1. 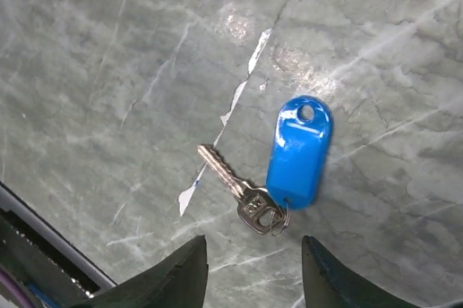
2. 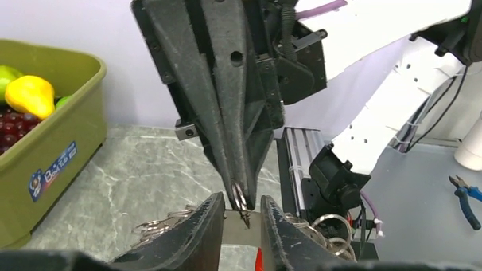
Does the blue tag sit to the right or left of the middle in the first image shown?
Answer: Right
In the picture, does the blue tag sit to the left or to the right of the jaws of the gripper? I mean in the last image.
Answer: Left
